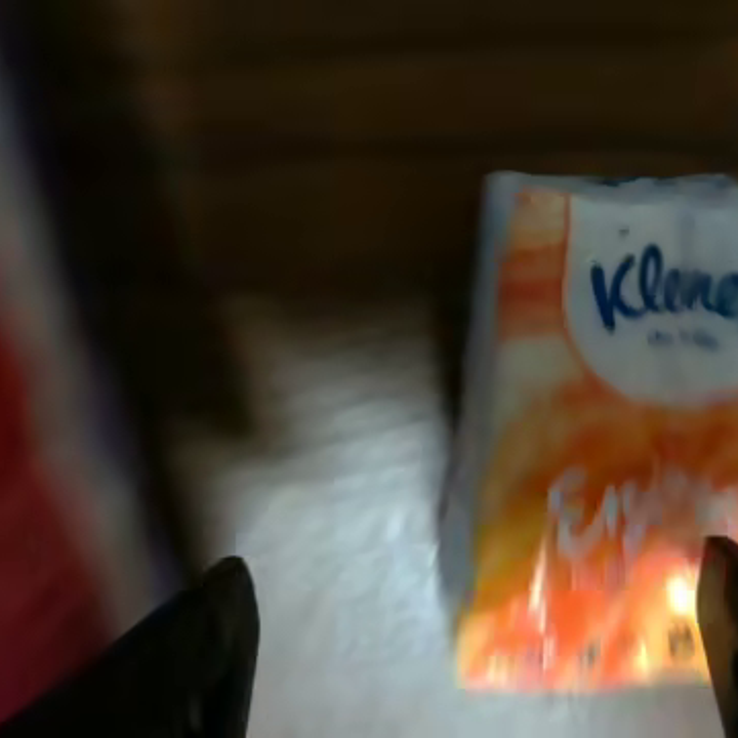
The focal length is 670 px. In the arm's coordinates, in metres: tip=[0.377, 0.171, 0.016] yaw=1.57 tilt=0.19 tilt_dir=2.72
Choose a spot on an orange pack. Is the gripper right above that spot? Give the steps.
Orange pack: pixel (673, 300)
Going straight down, the gripper lands at: (455, 590)
Gap right in the image ≈ 0.028 m
Gap up in the image ≈ 0.044 m
Image right, in the arm's axes = (cos(yaw), sin(yaw)) = (cos(1.57), sin(1.57)) = (0.001, 1.000)
Image up, in the arm's axes = (-sin(yaw), cos(yaw)) = (-1.000, 0.001)
Move = gap right · image right + gap up · image up = 0.028 · (0.001, 1.000) + 0.044 · (-1.000, 0.001) = (-0.044, 0.028) m
New position = tip + move = (0.377, 0.171) + (-0.044, 0.028) = (0.333, 0.199) m
Length of the move = √((-0.044)² + 0.028²) = 0.052 m
Lined up (within 0.02 m)? 0.052 ≥ 0.02, so no
